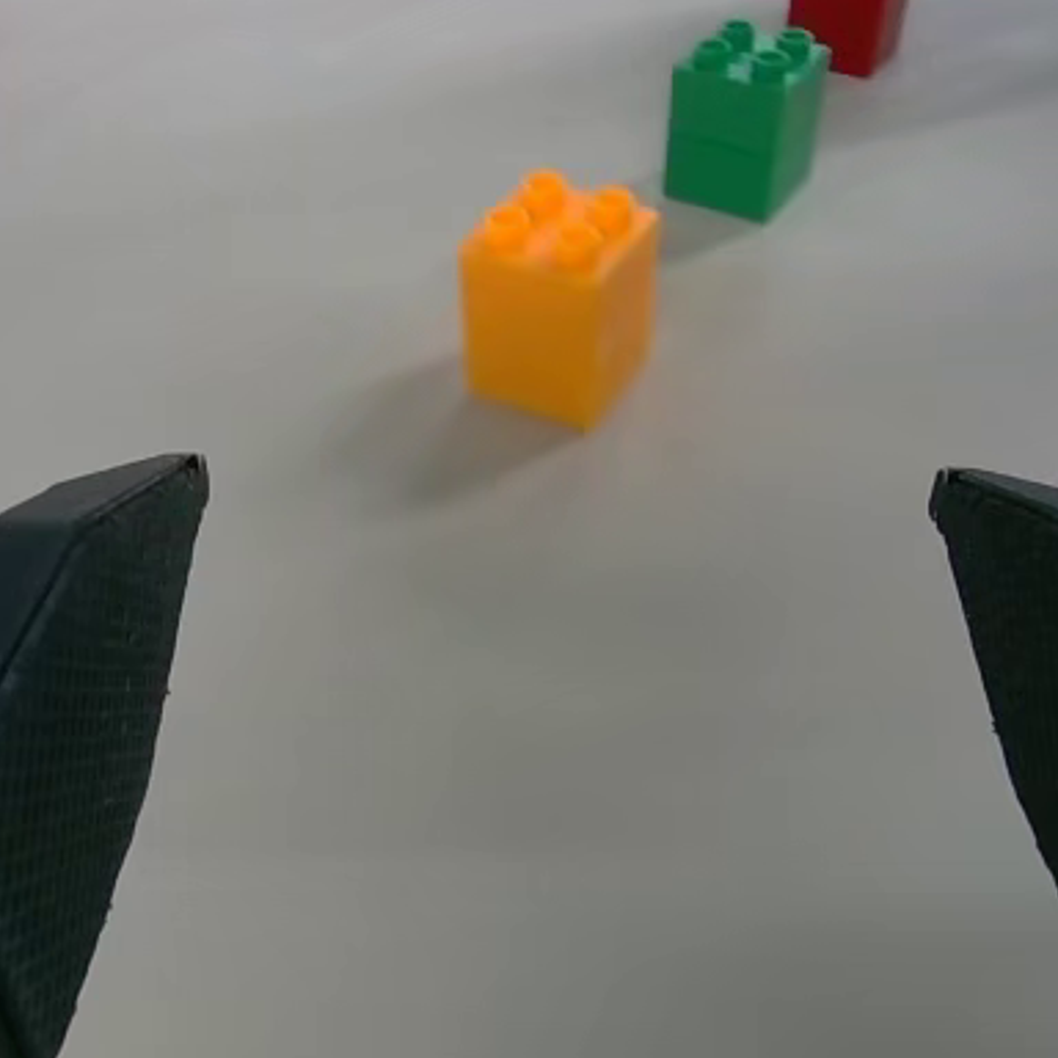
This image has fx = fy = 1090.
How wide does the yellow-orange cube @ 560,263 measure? 1.7in
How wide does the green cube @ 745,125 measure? 1.6in
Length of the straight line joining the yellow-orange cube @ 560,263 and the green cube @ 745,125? 3.8in
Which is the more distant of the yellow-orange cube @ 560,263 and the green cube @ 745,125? the green cube
